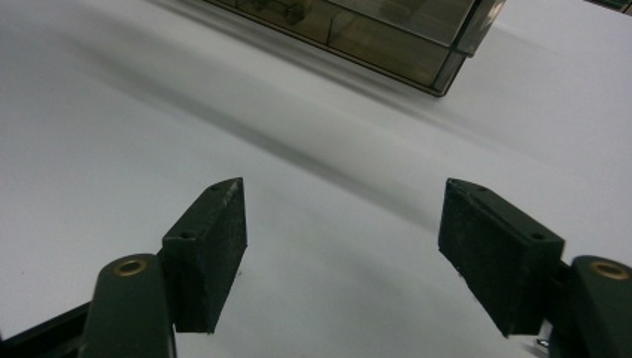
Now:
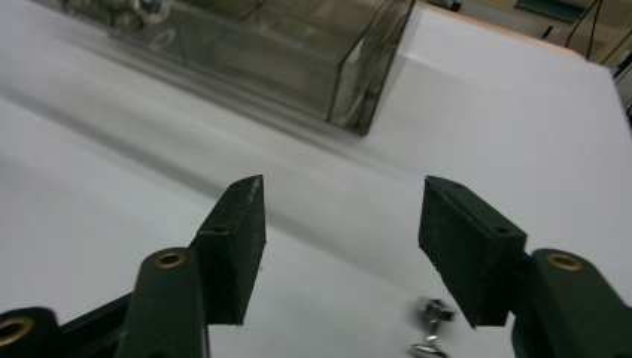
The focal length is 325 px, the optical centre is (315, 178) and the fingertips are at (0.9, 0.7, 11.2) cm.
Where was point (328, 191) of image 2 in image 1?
[406, 154]
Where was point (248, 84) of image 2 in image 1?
[307, 34]
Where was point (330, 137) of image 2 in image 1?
[402, 97]
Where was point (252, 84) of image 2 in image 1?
[313, 34]
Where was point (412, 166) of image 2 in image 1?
[494, 132]
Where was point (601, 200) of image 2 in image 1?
out of view
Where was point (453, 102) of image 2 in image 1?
[534, 67]
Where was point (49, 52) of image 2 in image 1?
out of view
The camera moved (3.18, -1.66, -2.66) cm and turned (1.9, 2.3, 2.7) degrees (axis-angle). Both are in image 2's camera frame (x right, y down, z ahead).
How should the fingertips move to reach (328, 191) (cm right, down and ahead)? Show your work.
Same point in image 1: (406, 154)
Lens distortion: small
With the camera's turn undone = (406, 154) rotated by (-1.9, -2.3, -2.7) degrees = (391, 161)
Parallax in x = 391 − 328 = 63 px
Pixels from centre = 391 − 315 = 76 px
Depth = (focal length × move right − pixels from centre × move ahead) ÷ parallax = (325 × 3.18 − 76 × (-2.66)) ÷ 63 = (1033.5 − (-202.16)) ÷ 63 = 1235.66 ÷ 63 = 19.6 cm
Right of the camera = (x − centre x) × depth ÷ focal length = (328 − 315) × 19.6 ÷ 325 = 0.8 cm
Down from the camera = (y − centre y) × depth ÷ focal length = (191 − 178) × 19.6 ÷ 325 = 0.8 cm
Offset = (right, down, depth) − fingertips = (0.8, 0.8, 19.6) − (0.9, 0.7, 11.2) = (-0.1, 0.1, 8.4) cm
If I closed now, would that point be between the fingertips? no
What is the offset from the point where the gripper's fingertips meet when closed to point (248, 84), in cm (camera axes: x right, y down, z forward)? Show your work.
Same point in image 1: (307, 34)
Lens distortion: small
With the camera's turn undone = (307, 34) rotated by (-1.9, -2.3, -2.7) degrees = (288, 47)
Parallax in x = 288 − 248 = 40 px
Pixels from centre = 288 − 315 = -27 px
Depth = (focal length × move right − pixels from centre × move ahead) ÷ parallax = (325 × 3.18 − (-27) × (-2.66)) ÷ 40 = (1033.5 − 71.82) ÷ 40 = 961.68 ÷ 40 = 24.0 cm
Right of the camera = (x − centre x) × depth ÷ focal length = (248 − 315) × 24.0 ÷ 325 = -4.9 cm
Down from the camera = (y − centre y) × depth ÷ focal length = (84 − 178) × 24.0 ÷ 325 = -6.9 cm
Offset = (right, down, depth) − fingertips = (-4.9, -6.9, 24.0) − (0.9, 0.7, 11.2) = (-5.8, -7.6, 12.8) cm
If I closed now, would that point be between the fingertips? no
